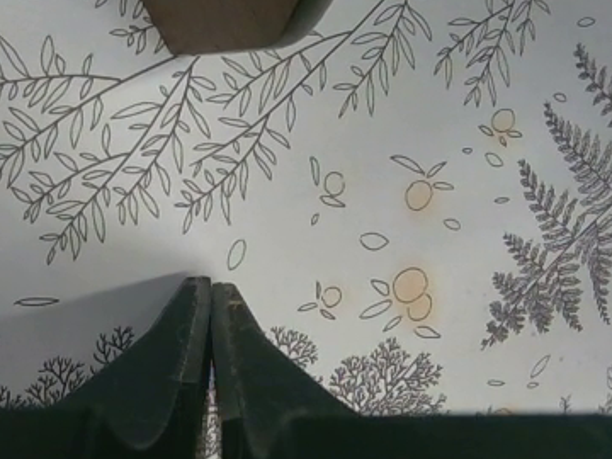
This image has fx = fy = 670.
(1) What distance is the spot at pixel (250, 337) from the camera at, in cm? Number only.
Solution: 10.7
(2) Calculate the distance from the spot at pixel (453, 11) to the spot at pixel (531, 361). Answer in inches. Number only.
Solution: 4.2
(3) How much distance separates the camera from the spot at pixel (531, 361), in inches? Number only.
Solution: 8.4
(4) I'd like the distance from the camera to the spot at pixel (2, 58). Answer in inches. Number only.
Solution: 4.8
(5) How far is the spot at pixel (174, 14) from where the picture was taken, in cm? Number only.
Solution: 12.3
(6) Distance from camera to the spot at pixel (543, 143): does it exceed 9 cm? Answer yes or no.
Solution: yes
